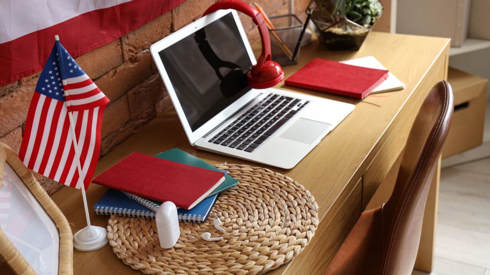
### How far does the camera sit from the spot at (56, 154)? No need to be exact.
106cm

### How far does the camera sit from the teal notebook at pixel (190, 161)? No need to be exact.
125cm

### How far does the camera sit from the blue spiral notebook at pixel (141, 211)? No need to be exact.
113cm

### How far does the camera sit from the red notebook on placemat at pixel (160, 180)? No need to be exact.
117cm

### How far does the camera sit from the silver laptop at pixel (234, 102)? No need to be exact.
143cm

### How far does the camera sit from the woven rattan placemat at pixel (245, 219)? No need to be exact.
112cm

